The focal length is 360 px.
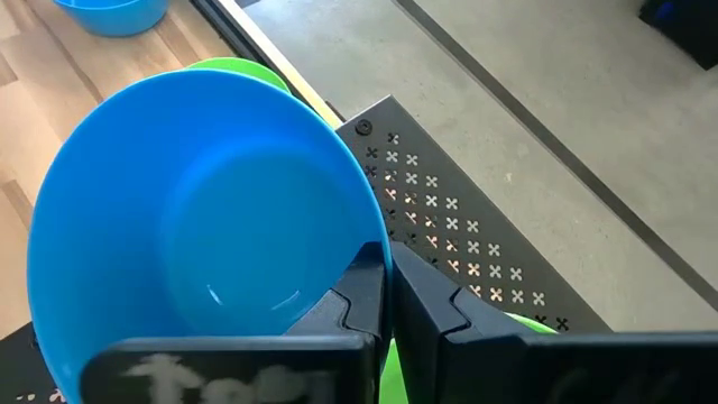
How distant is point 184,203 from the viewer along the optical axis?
14.9 cm

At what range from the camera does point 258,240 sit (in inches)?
5.88

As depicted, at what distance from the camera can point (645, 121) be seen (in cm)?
165.4

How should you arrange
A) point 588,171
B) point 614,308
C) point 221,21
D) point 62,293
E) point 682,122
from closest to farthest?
1. point 62,293
2. point 221,21
3. point 614,308
4. point 588,171
5. point 682,122

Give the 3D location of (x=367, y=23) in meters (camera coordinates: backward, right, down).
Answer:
(-1.615, 0.043, -0.788)

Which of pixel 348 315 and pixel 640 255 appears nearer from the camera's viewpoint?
pixel 348 315

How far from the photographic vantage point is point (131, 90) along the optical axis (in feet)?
0.358

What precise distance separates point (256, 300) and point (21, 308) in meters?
0.253

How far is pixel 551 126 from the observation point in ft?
5.115

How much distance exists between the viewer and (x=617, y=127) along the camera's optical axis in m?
1.614

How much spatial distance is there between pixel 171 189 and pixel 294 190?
0.162 ft

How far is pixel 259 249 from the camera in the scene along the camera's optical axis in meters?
0.150

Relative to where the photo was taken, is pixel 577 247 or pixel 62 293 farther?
pixel 577 247

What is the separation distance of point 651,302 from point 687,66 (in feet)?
4.296

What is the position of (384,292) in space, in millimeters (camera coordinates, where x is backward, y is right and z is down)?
(-81, 6, 20)

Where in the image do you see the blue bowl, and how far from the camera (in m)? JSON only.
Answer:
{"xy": [202, 225], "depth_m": 0.151}

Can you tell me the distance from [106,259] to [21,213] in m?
0.255

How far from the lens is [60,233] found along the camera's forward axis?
0.384 feet
